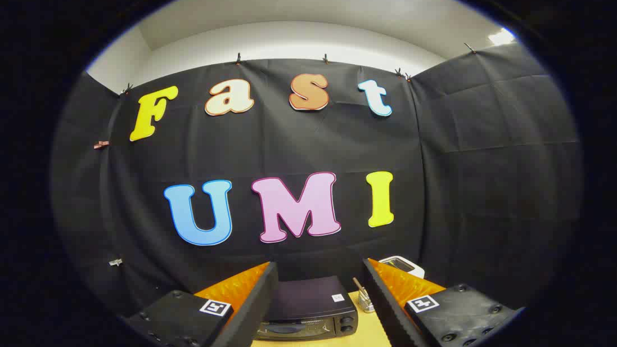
How far is the point at column 410, row 130 from where the picture was taken? -> 41.8 inches.
How far is the point at column 314, row 134 from where the picture was taken? -> 35.0 inches.
How far is the point at column 368, row 307 from where the picture was taken? -> 19.0 inches.
